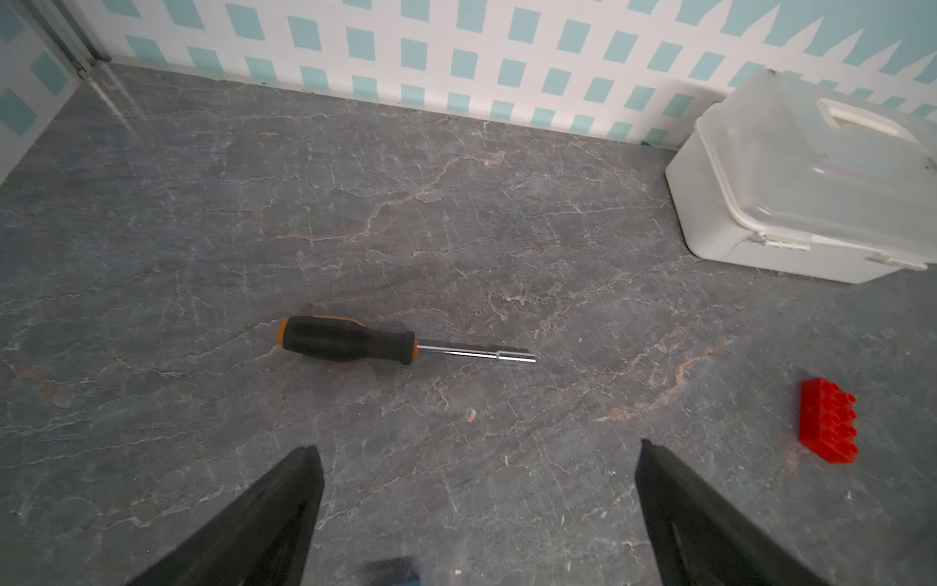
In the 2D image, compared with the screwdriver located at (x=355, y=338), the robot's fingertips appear lower.
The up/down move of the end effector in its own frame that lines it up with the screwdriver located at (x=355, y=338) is 5.0 centimetres down.
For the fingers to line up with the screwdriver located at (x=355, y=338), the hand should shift 8.5 centimetres left.
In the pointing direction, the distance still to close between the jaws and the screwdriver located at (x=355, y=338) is 13.2 centimetres.
